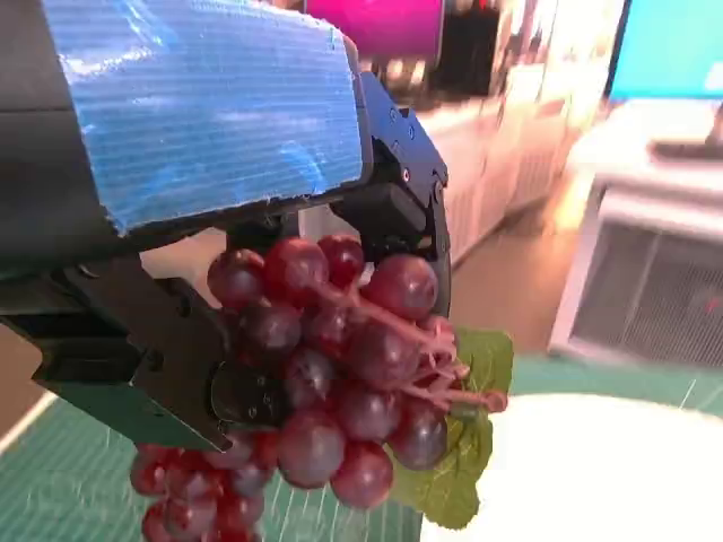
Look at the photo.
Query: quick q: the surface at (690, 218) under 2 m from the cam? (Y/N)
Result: Y.
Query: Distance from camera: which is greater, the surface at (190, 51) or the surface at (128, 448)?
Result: The surface at (128, 448).
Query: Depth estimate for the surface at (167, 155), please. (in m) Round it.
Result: About 0.05 m.
